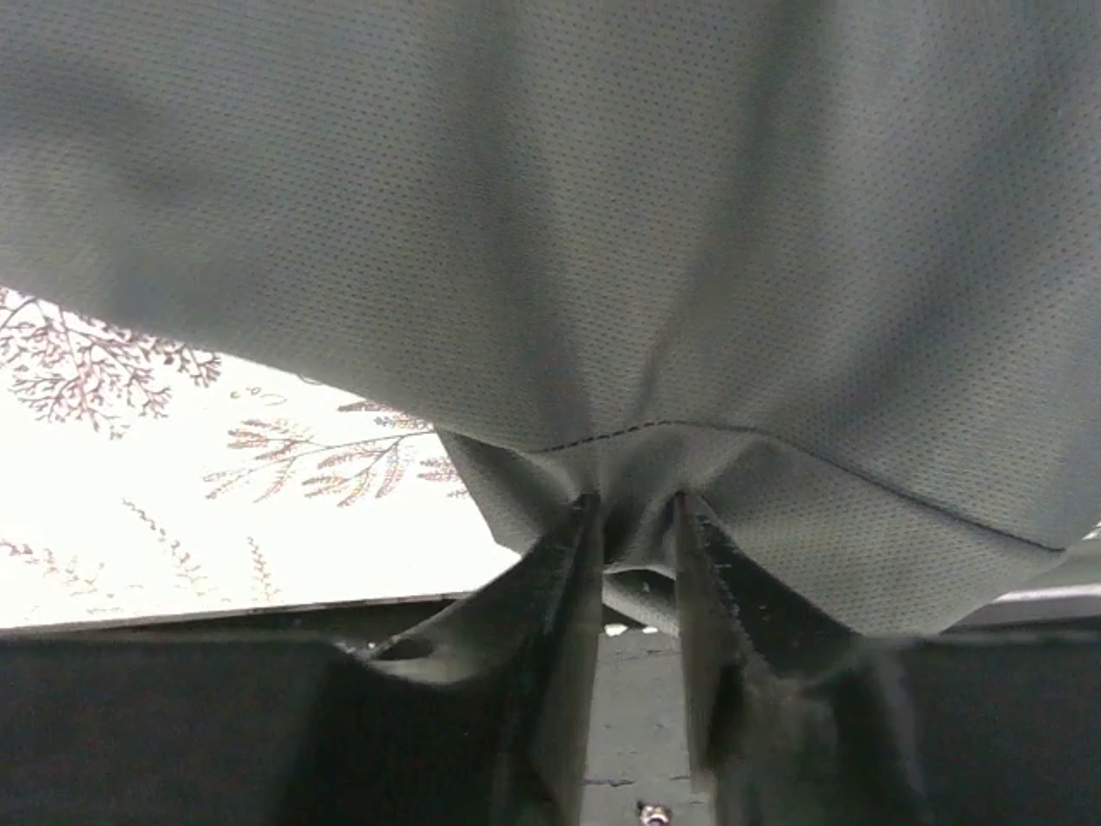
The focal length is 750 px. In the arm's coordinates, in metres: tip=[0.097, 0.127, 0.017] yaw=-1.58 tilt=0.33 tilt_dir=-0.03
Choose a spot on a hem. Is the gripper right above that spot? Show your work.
Hem: at (637, 482)
Going straight down, the gripper lands at: (638, 512)
Offset right in the picture ≈ 0.000 m
Offset up in the picture ≈ 0.009 m
Picture right, in the arm's axes = (cos(yaw), sin(yaw)) = (cos(-1.58), sin(-1.58)) = (-0.009, -1.000)
Picture up, in the arm's axes = (-sin(yaw), cos(yaw)) = (1.000, -0.009)
Move = offset right × picture right + offset up × picture up = 0.000 × (-0.009, -1.000) + 0.009 × (1.000, -0.009) = (0.009, 0.000) m
New position = tip + move = (0.097, 0.127) + (0.009, 0.000) = (0.106, 0.127) m
Length of the move = √(0.009² + 0.000²) = 0.009 m
Lined up (within 0.02 m)? 0.009 < 0.02, so yes
